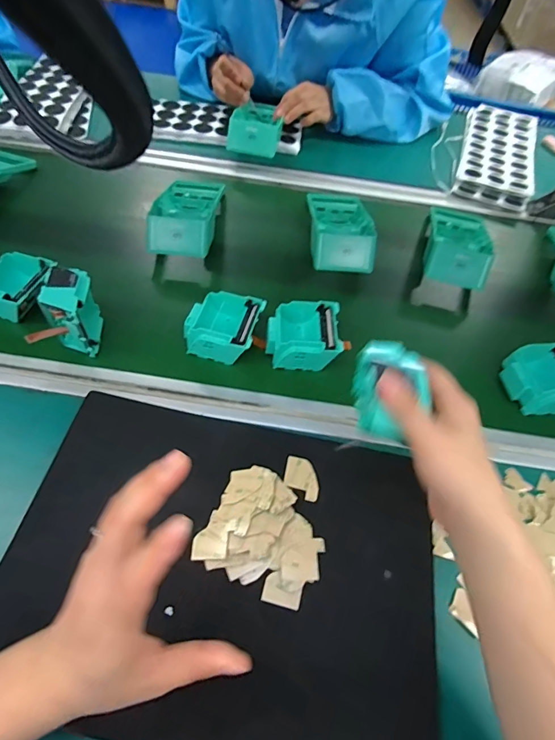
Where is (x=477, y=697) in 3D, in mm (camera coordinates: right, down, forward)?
(143, 234, 304)

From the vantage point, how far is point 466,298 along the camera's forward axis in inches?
22.99

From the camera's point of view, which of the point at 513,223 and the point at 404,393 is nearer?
the point at 404,393

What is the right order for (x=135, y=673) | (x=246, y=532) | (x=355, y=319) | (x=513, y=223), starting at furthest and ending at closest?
(x=513, y=223), (x=355, y=319), (x=246, y=532), (x=135, y=673)

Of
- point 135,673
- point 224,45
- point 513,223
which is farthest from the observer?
point 224,45

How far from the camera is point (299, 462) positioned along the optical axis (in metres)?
0.403

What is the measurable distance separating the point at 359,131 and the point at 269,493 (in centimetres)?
68.4

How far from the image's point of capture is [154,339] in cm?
50.4

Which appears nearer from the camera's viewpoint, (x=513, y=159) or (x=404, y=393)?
(x=404, y=393)

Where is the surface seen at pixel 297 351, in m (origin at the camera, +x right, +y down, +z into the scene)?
(0.021, -0.020, 0.460)

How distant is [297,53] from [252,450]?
72.5 centimetres

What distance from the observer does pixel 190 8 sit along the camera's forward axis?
0.835m

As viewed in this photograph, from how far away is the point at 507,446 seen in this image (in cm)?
44.6

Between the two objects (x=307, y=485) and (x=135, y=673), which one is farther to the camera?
(x=307, y=485)

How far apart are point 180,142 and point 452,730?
0.808 metres

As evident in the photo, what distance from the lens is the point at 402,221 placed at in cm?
64.8

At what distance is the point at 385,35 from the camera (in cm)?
71.6

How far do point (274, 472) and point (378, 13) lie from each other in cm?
76.4

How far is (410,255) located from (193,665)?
54.8 centimetres

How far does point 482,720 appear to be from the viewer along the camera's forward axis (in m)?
0.298

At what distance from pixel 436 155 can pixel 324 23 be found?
0.963ft

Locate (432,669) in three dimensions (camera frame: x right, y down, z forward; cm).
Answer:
(11.8, 22.8, 32.4)

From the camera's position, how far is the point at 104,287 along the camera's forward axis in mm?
531
